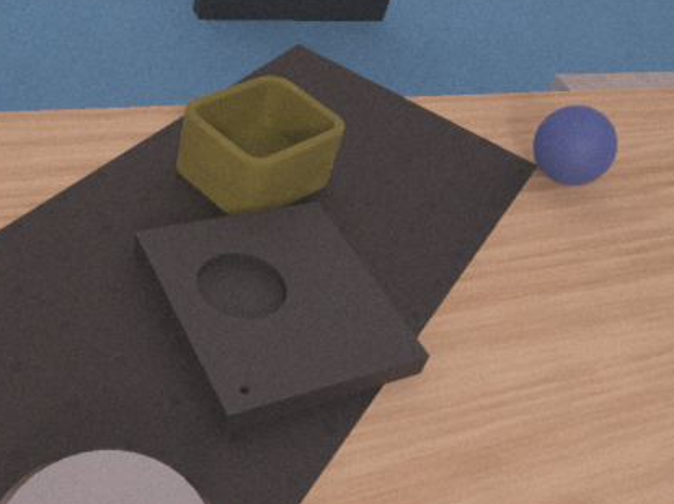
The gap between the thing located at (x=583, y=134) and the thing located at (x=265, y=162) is 15 cm.
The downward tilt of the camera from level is 41 degrees.
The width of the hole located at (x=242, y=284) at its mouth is 5 cm.
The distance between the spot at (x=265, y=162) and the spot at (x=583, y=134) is 23 cm.
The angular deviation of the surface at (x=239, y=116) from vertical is 0 degrees.
